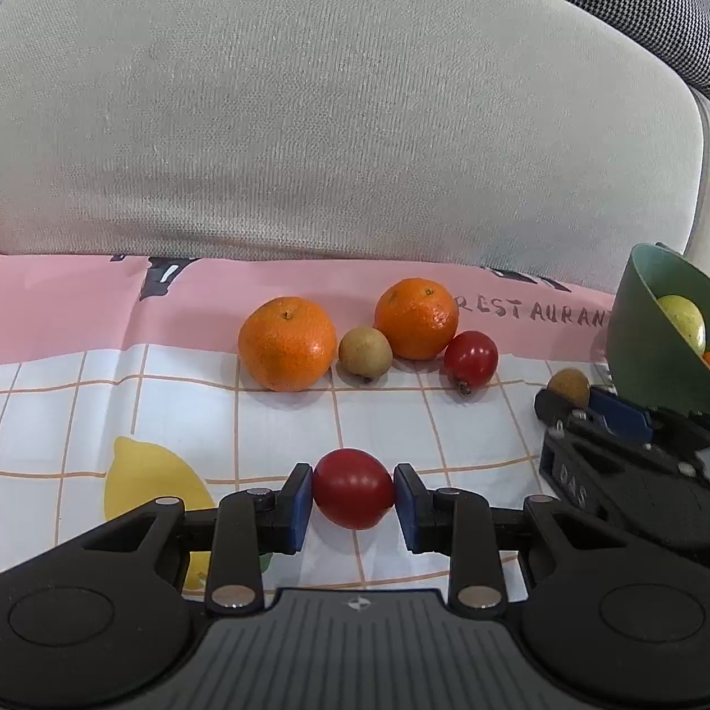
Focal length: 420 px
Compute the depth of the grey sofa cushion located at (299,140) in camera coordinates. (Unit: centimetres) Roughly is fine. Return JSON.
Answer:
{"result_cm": 26}
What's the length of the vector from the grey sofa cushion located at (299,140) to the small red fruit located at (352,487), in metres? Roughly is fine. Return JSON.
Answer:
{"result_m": 0.24}
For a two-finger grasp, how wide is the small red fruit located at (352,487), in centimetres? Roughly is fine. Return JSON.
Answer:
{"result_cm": 3}
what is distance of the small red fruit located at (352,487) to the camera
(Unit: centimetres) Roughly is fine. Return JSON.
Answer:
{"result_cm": 13}
